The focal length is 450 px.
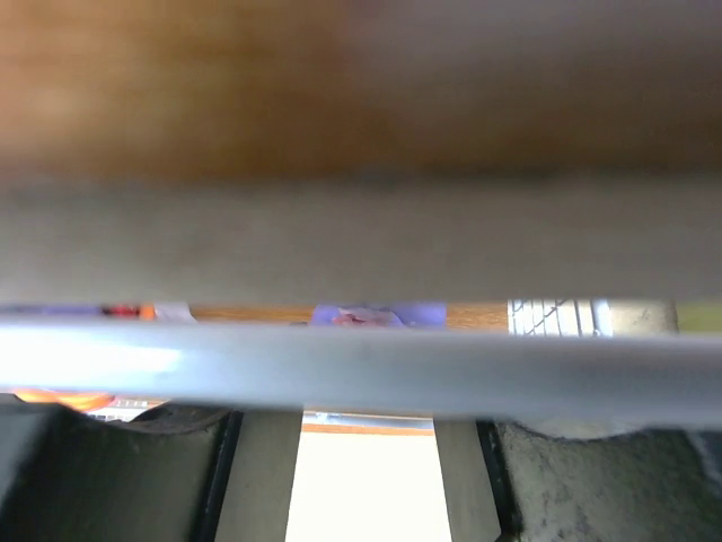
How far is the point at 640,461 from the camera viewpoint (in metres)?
0.038

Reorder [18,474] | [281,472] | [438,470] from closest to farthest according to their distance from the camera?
[18,474] < [281,472] < [438,470]

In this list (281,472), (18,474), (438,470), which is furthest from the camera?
(438,470)

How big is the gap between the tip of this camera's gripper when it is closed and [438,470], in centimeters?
28.4

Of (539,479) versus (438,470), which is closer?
(539,479)

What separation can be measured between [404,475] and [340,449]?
6.1 centimetres

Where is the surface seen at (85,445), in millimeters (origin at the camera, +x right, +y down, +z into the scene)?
(-26, 15, 40)

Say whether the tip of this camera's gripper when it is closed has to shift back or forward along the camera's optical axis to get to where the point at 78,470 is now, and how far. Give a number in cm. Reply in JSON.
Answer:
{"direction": "back", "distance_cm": 11.0}

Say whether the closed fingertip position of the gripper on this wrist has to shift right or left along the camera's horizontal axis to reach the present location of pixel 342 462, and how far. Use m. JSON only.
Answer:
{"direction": "left", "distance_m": 0.023}

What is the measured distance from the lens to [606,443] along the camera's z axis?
0.043 m

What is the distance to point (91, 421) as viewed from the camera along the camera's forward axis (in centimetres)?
4.1

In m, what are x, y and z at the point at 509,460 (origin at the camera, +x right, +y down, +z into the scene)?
(0.020, 0.026, 0.063)

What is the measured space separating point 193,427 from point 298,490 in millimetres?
367

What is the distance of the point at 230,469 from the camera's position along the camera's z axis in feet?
0.230

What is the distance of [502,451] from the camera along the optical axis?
0.066 meters

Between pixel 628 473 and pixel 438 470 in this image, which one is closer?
pixel 628 473

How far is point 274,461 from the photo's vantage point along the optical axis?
10.0cm

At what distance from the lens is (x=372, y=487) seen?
0.384m

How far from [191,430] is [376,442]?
35.9cm

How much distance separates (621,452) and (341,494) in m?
0.387

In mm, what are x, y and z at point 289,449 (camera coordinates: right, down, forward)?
(-21, 45, 117)

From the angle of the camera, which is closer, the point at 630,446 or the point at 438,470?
the point at 630,446

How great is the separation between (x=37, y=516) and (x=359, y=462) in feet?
1.262

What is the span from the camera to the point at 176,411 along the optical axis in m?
0.076

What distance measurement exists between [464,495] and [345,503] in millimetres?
327

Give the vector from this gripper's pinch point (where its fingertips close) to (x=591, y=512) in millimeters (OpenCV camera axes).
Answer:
(25, 7, -103)

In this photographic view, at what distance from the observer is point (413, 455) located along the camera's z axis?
389 millimetres
